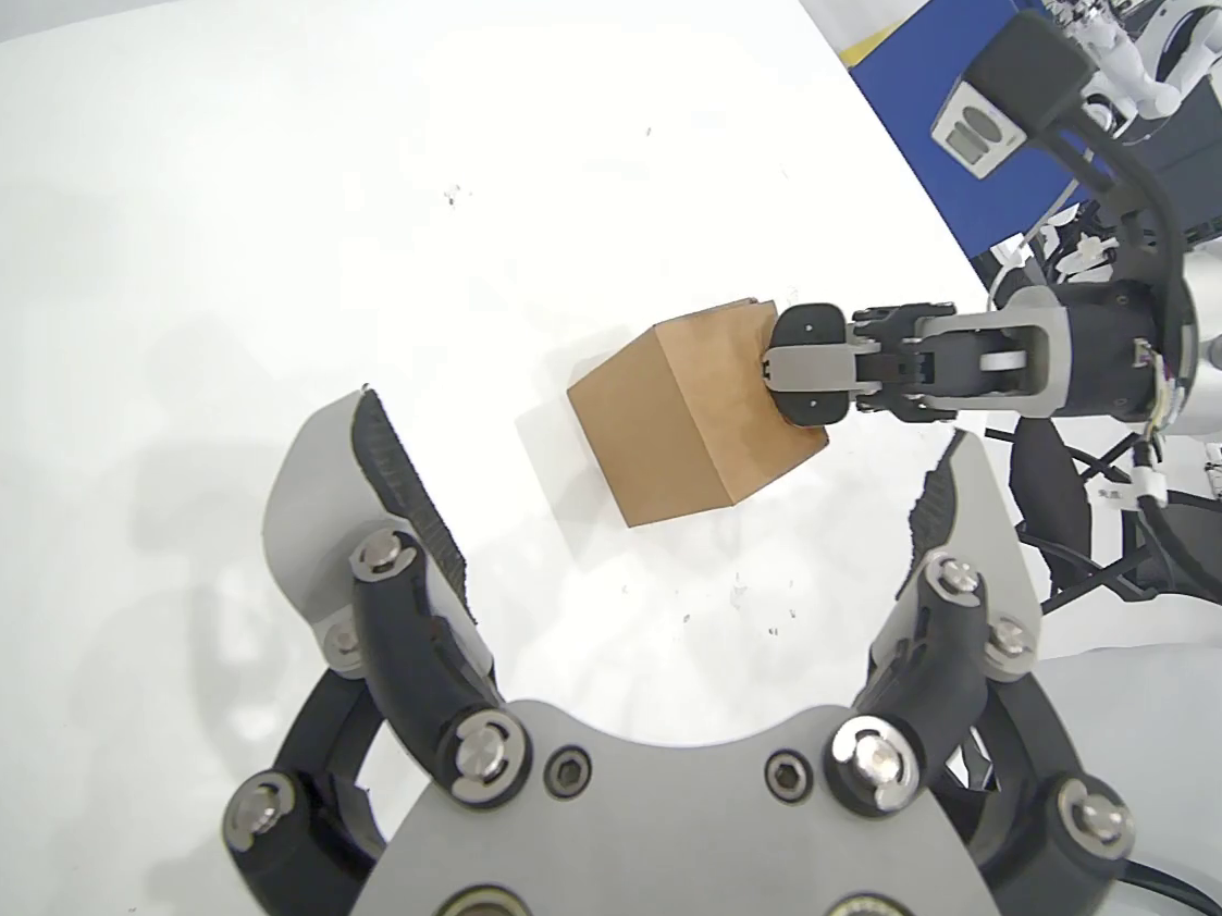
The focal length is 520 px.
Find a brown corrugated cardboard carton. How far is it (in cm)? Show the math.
Pixel: (678, 416)
Edges: (660, 324), (732, 503)
Apparent span = sqrt((732 - 660)^2 + (503 - 324)^2) = 193 px
Actual span: about 8.0 cm
Depth = focal length * actual span / apparent span = 520 * 8.0 / 193 = 21.6 cm
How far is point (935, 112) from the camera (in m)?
1.334
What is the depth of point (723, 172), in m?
0.422
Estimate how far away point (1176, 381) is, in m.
0.181
